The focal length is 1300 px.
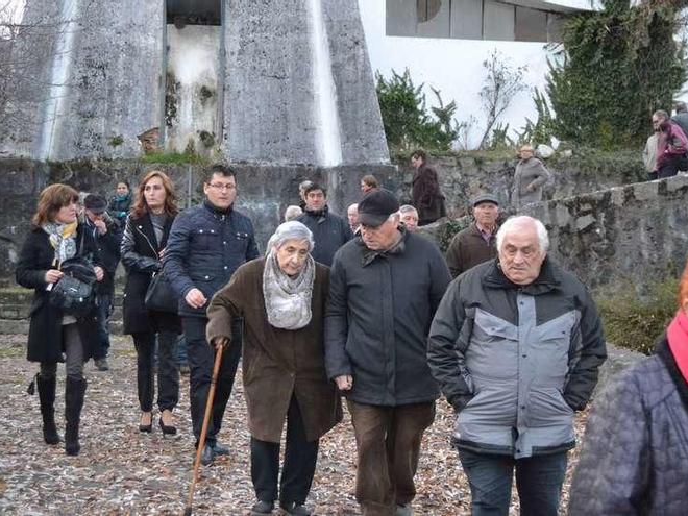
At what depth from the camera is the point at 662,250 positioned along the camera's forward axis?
14.4 meters

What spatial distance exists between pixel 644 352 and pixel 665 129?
7.23 m

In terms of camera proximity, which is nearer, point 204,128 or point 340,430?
point 340,430

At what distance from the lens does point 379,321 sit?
22.7ft

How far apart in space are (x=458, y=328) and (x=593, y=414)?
7.31ft

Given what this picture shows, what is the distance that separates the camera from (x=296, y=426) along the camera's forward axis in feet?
24.3

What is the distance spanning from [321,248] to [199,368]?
2894 millimetres

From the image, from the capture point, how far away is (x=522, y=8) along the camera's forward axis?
2625 cm

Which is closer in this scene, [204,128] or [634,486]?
[634,486]

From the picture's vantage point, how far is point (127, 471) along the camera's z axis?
8.48 meters

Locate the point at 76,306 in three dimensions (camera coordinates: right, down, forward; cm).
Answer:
(-177, 32, 868)

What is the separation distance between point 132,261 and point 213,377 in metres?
2.06

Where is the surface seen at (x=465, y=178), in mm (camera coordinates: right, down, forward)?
(2189, -1428, 23376)

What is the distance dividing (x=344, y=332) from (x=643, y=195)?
808cm

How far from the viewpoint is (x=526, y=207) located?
1476cm

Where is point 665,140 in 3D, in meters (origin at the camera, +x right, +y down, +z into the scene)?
(4.57, -1.67, 18.32)

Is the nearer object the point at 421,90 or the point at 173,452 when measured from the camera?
the point at 173,452

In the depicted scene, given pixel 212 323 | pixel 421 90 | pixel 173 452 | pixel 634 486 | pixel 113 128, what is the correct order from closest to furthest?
pixel 634 486
pixel 212 323
pixel 173 452
pixel 113 128
pixel 421 90

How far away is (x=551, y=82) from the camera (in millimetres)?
25157

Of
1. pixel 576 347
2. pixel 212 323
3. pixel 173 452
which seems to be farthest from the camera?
pixel 173 452

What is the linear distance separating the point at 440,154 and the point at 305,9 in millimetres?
3899

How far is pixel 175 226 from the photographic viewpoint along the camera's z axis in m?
8.79

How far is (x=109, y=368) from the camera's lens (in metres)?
13.4
